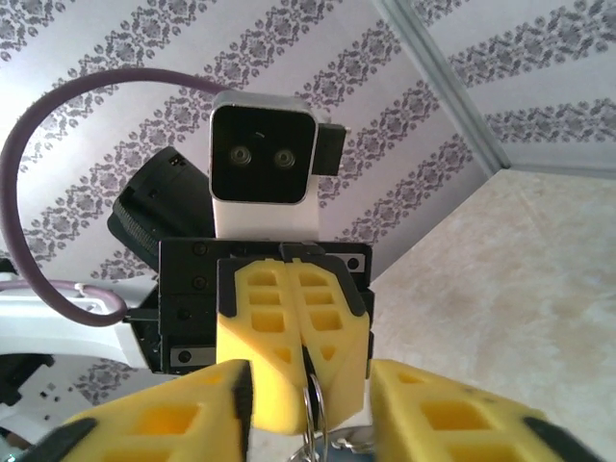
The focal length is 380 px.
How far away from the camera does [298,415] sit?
0.10m

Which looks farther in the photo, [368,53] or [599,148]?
[368,53]

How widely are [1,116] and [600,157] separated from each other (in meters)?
0.97

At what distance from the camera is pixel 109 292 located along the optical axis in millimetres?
301

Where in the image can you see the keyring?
(313, 406)

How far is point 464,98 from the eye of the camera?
0.74 m

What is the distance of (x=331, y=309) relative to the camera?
130mm

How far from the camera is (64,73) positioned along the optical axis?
2.081ft

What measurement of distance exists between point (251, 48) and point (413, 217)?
1.500 ft

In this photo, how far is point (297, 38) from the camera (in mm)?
686

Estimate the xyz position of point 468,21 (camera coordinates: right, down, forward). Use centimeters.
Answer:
(25.4, -33.8, 59.4)

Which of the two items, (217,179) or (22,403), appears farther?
(22,403)

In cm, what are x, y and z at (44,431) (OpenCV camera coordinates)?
(-26.8, 20.0, 38.2)

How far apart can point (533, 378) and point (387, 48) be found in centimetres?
60.7

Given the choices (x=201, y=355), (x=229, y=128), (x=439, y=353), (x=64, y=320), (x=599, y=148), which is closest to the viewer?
(x=229, y=128)

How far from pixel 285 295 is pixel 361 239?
26.40 inches

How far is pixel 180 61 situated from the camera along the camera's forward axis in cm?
66.1

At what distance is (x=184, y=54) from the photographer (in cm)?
65.9
